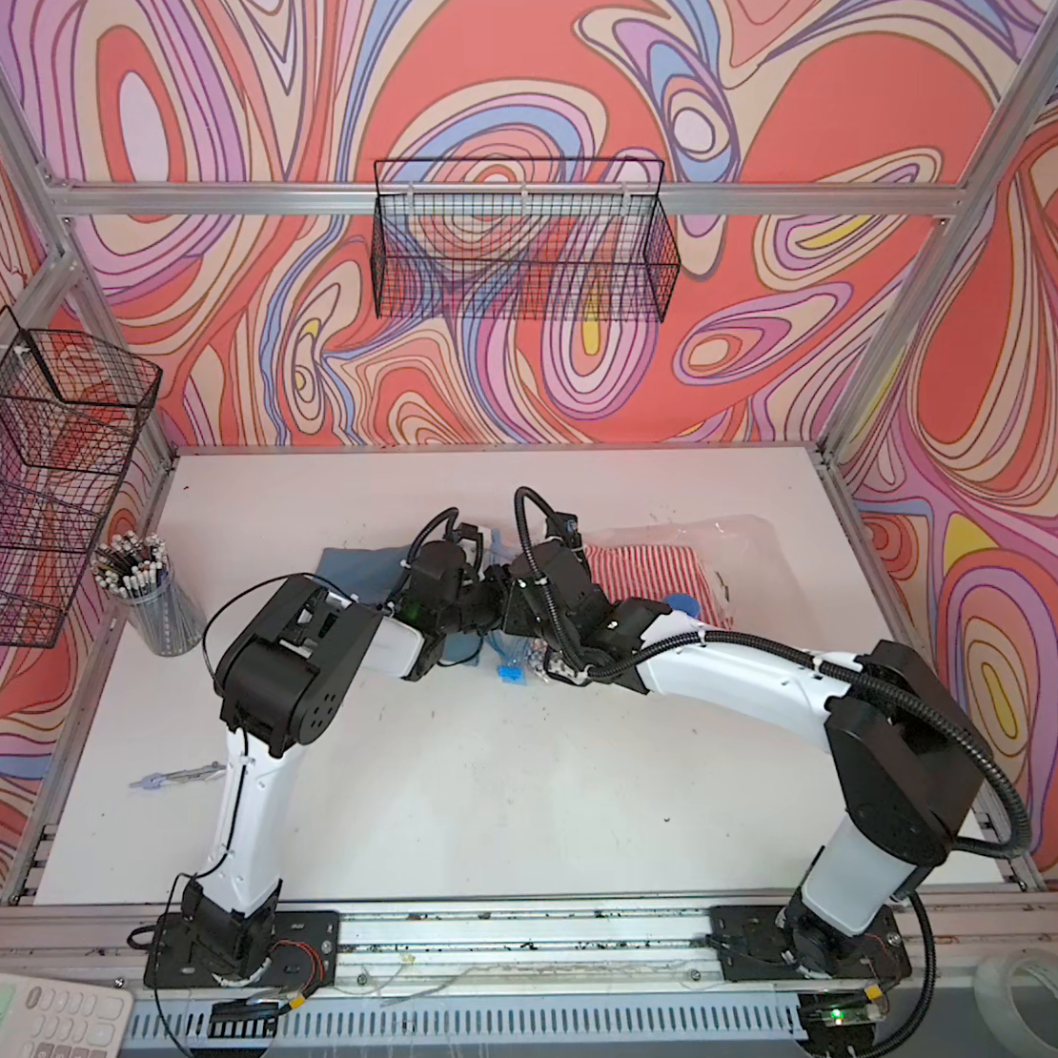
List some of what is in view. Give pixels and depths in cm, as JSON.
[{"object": "white calculator keypad", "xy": [10, 1006], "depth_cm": 69.1}, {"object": "clear tape roll", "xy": [1035, 1003], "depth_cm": 72.2}]
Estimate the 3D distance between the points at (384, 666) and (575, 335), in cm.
63.7
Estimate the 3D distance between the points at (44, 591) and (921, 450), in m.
1.165
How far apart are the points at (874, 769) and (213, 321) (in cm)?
101.1
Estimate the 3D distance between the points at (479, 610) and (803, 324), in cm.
68.3
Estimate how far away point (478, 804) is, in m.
0.854
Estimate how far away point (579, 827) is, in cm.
83.1
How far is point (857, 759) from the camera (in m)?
0.459
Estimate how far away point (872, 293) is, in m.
1.048
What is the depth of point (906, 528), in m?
1.064
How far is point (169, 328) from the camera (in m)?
1.070
